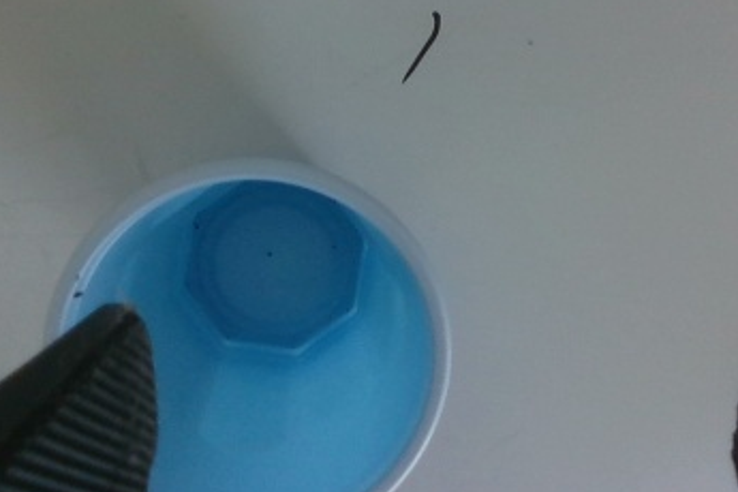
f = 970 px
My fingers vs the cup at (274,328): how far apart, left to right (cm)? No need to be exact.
left by 4 centimetres
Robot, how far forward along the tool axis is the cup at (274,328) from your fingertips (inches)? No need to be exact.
5 inches
